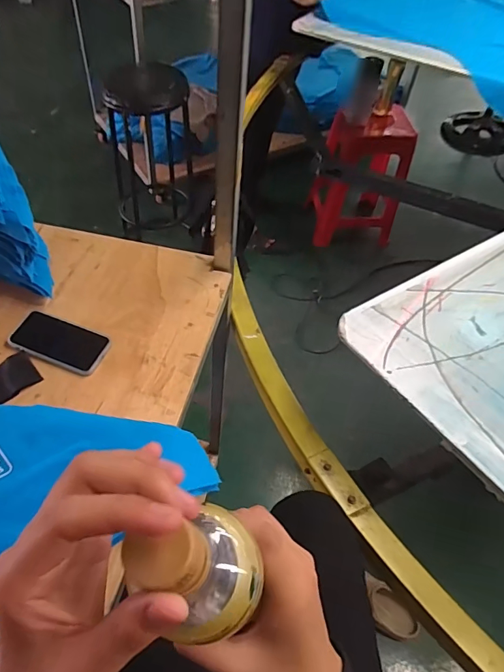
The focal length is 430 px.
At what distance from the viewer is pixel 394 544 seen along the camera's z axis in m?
0.577

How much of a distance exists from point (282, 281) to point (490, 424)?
145.1cm

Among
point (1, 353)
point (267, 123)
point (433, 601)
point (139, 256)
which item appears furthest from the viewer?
point (267, 123)

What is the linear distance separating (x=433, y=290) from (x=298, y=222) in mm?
1533

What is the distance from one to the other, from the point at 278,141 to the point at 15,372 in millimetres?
2231

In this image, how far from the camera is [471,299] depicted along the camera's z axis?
2.373ft

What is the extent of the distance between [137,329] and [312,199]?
1804 millimetres

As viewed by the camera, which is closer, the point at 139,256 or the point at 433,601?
the point at 433,601

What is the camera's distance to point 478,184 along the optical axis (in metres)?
2.460

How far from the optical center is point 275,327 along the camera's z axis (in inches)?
68.97

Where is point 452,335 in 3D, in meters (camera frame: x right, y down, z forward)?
(0.275, 0.009, 0.664)

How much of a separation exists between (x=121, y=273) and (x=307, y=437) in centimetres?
40.9

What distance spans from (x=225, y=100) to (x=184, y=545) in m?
0.560

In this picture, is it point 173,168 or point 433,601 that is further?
point 173,168

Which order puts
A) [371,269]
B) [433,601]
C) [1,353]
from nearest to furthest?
[433,601] → [1,353] → [371,269]

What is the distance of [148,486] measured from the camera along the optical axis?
15.4 cm

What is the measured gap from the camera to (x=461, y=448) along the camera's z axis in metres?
0.543

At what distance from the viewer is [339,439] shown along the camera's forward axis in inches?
48.87

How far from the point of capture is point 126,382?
58.9 cm

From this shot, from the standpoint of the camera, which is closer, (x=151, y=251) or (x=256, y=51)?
(x=151, y=251)

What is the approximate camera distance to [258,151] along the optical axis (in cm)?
176.0

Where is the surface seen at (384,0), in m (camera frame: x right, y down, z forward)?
(0.360, -0.946, 1.538)

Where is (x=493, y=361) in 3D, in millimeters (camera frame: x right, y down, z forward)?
(319, 43, 639)
